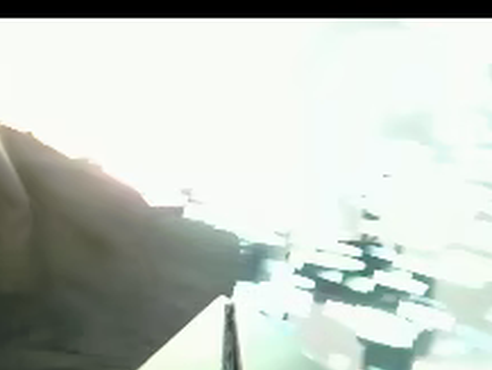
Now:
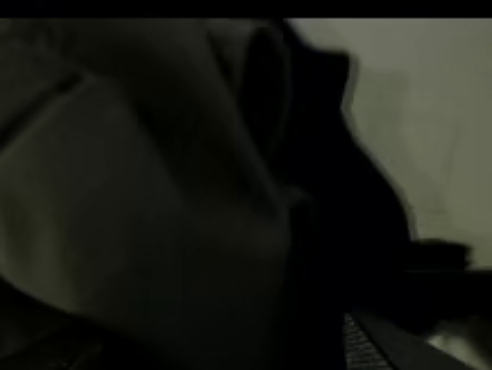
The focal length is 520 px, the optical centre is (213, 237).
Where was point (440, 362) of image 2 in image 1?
on the gripper
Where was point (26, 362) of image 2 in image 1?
on the gripper
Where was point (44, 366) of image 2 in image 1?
on the gripper
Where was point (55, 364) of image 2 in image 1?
on the gripper
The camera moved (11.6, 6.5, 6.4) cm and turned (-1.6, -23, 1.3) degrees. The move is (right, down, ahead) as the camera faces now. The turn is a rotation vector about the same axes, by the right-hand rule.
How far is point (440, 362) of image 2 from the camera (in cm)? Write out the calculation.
Same point in image 1: it moves with the camera, so can't triangulate
Depth by eye: about 11.8 cm
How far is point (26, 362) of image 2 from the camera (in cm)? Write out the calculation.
Same point in image 1: it moves with the camera, so can't triangulate
Depth by eye: about 11.6 cm
